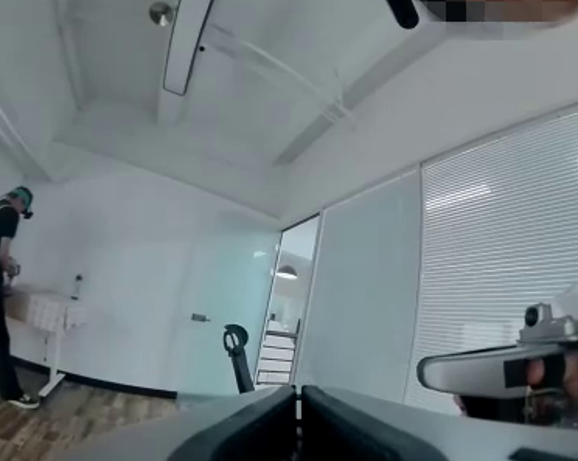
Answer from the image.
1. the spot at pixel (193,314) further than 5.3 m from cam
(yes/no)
no
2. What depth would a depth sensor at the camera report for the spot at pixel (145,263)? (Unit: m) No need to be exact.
2.4
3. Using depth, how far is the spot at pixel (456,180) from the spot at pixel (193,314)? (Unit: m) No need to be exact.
2.8
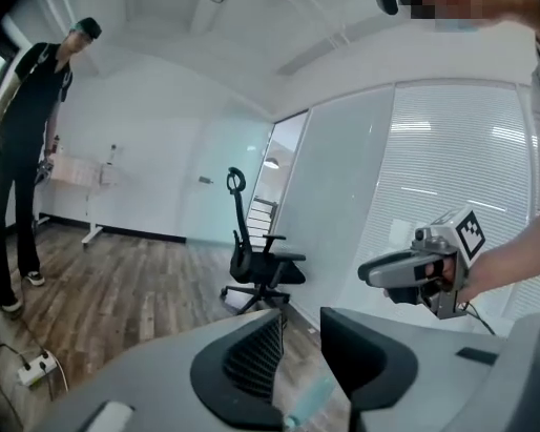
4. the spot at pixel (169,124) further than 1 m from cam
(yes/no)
yes
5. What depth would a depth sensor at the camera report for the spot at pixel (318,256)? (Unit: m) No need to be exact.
1.4
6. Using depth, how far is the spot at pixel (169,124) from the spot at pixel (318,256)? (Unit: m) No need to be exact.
2.6
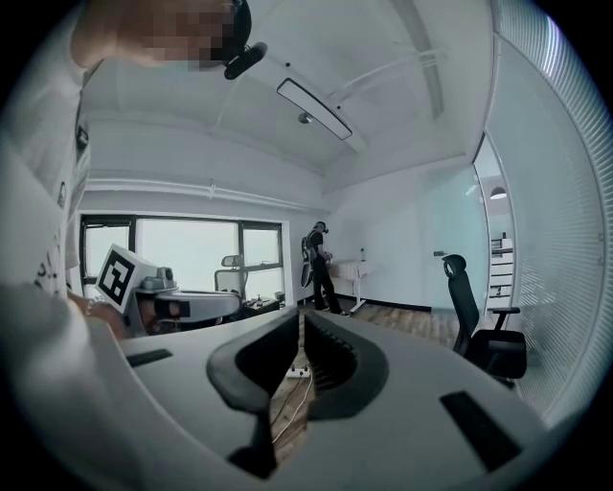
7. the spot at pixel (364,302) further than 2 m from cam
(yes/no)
yes
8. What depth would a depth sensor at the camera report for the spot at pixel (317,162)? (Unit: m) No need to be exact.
3.4
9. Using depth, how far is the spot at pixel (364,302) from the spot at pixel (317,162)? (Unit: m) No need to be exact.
3.5
